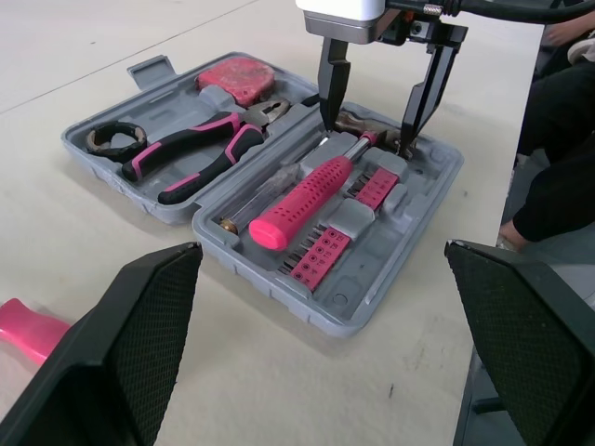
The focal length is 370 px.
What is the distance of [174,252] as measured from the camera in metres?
0.085

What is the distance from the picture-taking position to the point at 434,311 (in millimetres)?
220

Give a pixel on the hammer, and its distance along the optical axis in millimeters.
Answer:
(303,190), 231 millimeters

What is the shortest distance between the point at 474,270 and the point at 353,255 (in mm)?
140

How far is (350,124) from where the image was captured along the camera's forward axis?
313mm

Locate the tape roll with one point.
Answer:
(113, 137)

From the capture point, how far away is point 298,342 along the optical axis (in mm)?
198

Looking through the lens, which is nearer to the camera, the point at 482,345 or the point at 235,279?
the point at 482,345

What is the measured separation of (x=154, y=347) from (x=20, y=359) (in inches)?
6.21

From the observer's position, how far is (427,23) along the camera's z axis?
0.222m

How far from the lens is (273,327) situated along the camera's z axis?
0.664 ft

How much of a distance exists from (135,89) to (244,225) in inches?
8.37

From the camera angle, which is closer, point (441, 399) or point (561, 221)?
point (441, 399)

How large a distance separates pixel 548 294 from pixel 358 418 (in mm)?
139

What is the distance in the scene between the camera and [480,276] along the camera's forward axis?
3.36 inches

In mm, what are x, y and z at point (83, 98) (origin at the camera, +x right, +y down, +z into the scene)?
(-195, -115, 329)

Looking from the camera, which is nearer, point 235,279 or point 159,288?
point 159,288

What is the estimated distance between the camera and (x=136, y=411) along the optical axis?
65 mm

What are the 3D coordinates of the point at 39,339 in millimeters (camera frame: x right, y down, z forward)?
(-120, 53, 167)
